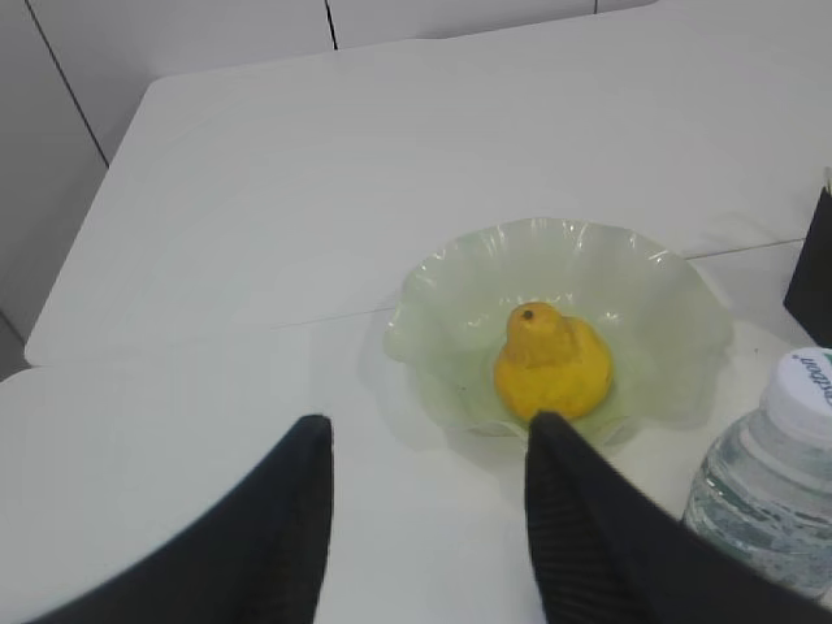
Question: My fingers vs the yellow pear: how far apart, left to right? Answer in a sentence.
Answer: Centering the tool tip on the yellow pear calls for a sideways translation of 78 mm to the right.

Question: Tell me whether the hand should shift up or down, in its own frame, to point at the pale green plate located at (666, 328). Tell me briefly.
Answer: You'd move down.

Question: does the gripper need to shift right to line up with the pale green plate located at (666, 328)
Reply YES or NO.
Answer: YES

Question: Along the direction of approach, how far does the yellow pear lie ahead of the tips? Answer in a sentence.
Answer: Measured along the approach axis, the fingertips are short of the yellow pear by 241 mm.

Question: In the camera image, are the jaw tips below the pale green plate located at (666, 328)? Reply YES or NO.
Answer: YES.

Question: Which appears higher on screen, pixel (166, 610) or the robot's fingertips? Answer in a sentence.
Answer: In the photo, the robot's fingertips appear higher than pixel (166, 610).

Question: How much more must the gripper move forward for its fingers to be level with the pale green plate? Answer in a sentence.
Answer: Depth-wise, along the approach, the pale green plate lies in front of the fingers by 303 mm.

